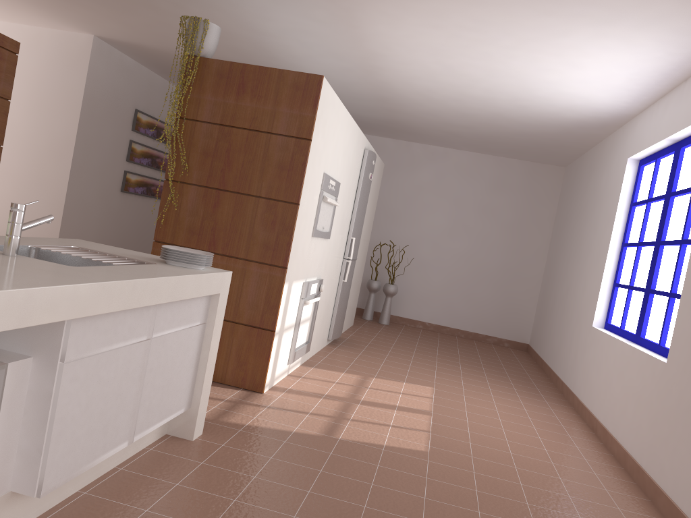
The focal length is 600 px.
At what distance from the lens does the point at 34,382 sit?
1738mm

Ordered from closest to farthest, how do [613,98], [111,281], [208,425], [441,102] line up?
[111,281] < [208,425] < [613,98] < [441,102]

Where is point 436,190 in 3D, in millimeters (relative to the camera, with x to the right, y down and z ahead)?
(1252, -938, 8196)

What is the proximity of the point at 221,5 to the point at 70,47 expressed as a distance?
2.39 m

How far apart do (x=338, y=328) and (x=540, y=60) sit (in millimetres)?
3019

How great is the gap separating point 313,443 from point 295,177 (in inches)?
62.2

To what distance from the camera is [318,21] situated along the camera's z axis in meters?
4.17

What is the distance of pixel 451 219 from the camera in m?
8.17

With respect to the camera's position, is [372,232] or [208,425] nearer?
[208,425]

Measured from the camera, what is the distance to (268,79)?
3.70 metres

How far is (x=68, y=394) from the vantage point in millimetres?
1777

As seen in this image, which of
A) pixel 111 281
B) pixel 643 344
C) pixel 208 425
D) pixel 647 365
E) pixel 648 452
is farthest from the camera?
pixel 643 344

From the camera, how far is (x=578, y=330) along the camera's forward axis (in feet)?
18.0

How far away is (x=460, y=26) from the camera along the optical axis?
377 centimetres

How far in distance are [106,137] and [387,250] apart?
3.87m

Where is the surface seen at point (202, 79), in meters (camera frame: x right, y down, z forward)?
(-0.90, -1.13, 3.77)

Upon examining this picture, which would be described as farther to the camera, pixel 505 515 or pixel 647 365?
pixel 647 365

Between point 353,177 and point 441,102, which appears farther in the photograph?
point 441,102

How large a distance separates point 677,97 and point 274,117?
8.89 ft

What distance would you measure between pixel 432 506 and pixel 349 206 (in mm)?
3304

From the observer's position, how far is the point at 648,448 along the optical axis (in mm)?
3347

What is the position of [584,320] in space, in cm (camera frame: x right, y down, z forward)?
(213, 55, 535)

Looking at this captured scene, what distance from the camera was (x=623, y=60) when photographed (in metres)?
3.81
